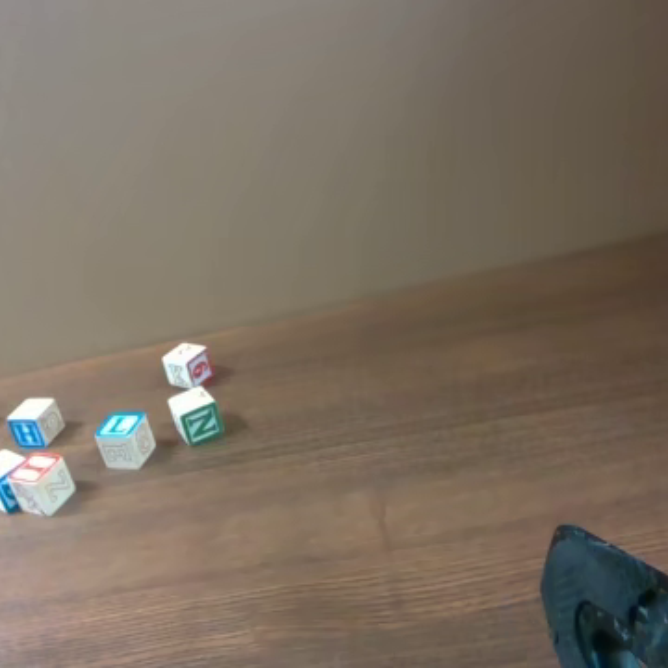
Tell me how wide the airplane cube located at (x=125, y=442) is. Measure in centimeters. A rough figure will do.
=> 4 centimeters
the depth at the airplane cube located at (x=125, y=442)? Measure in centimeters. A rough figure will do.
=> 44 centimeters
